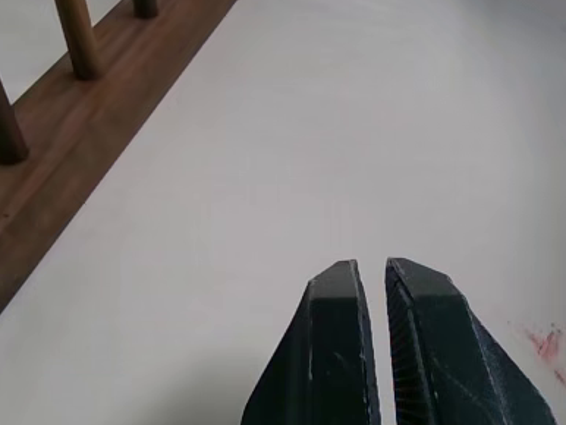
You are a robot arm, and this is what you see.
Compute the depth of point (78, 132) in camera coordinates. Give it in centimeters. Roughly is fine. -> 16cm
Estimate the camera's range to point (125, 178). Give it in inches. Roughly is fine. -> 7in
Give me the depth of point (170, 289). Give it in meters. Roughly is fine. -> 0.15m
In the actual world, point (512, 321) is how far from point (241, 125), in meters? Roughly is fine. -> 0.11m
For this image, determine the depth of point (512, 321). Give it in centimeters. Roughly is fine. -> 15cm
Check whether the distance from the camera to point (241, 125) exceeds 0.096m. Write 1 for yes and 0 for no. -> 1
